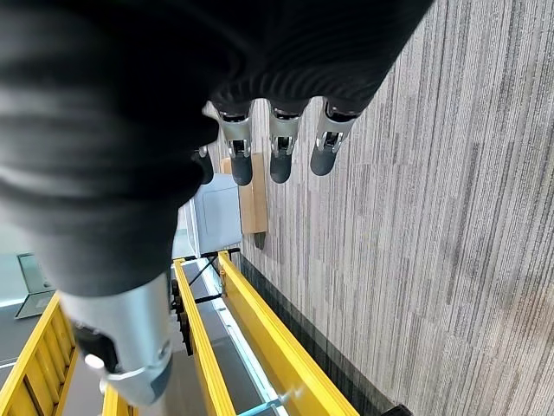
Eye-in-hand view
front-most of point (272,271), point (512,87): Point (512,87)
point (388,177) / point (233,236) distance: 804 millimeters
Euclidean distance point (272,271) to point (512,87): 1158 millimeters
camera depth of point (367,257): 759 millimeters
